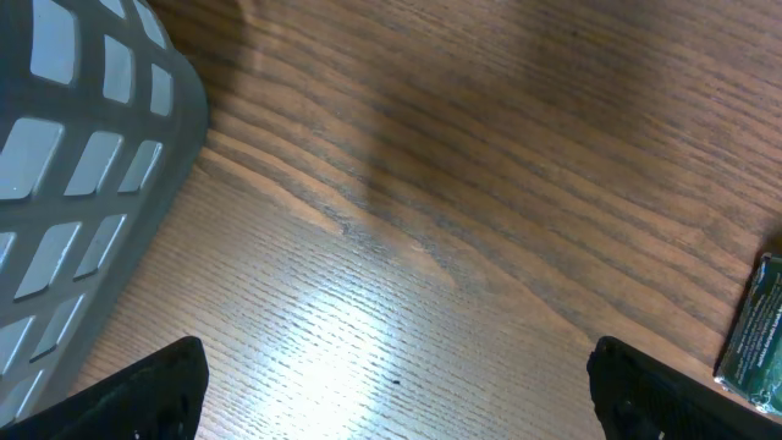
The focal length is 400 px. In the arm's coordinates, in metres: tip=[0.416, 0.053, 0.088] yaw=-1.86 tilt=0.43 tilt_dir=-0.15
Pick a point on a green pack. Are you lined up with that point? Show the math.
Green pack: at (748, 377)
Going straight down, the gripper lands at: (405, 284)
Error right in the image ~ 0.151 m
Error up in the image ~ -0.034 m
Image right, in the arm's axes = (cos(yaw), sin(yaw)) = (cos(-1.86), sin(-1.86)) = (-0.285, -0.958)
Image up, in the arm's axes = (-sin(yaw), cos(yaw)) = (0.958, -0.285)
Move = error right * image right + error up * image up = 0.151 * (-0.285, -0.958) + (-0.034) * (0.958, -0.285) = (-0.076, -0.135) m
New position = tip + move = (0.416, 0.053) + (-0.076, -0.135) = (0.340, -0.082) m
Length of the move = sqrt((-0.076)**2 + (-0.135)**2) = 0.155 m
Lined up (within 0.02 m)? 0.155 >= 0.02, so no
